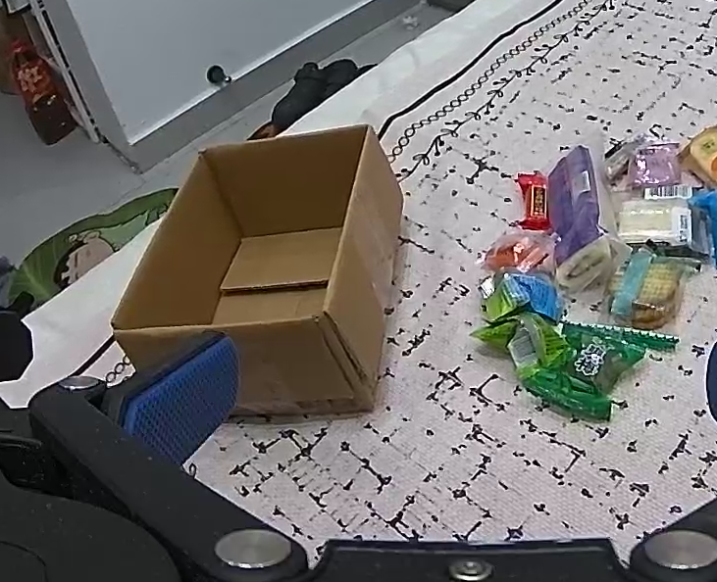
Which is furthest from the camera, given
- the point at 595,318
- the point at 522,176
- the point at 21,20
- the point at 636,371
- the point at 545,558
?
the point at 21,20

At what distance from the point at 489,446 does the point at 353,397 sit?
8.9cm

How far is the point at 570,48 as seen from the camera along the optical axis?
0.696 metres

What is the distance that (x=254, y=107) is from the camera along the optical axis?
1.703 meters

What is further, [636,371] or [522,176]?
[522,176]

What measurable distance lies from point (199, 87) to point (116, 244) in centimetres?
44.2

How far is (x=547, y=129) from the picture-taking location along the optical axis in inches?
24.35

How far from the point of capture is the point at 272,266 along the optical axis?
596 millimetres

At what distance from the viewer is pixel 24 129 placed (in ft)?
6.450

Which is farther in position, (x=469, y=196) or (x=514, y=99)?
(x=514, y=99)

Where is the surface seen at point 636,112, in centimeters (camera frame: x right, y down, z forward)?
(24.3, -15.4, 59.8)

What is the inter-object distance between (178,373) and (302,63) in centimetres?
173.7

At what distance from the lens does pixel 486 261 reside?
0.526 meters

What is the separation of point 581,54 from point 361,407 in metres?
0.437

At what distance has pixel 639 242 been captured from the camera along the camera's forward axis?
476 millimetres

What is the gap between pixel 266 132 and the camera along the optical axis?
1.611 meters

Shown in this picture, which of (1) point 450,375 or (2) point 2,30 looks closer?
(1) point 450,375

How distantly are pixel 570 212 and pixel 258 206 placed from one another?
0.856 ft

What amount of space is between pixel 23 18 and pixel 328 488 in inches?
66.01

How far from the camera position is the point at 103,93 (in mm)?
1537

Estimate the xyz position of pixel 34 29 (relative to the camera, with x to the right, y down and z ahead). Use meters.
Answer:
(-0.842, -0.615, 1.646)

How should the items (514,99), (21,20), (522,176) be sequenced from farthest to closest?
1. (21,20)
2. (514,99)
3. (522,176)

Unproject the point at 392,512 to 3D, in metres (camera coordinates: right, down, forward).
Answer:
(0.017, 0.131, 0.417)
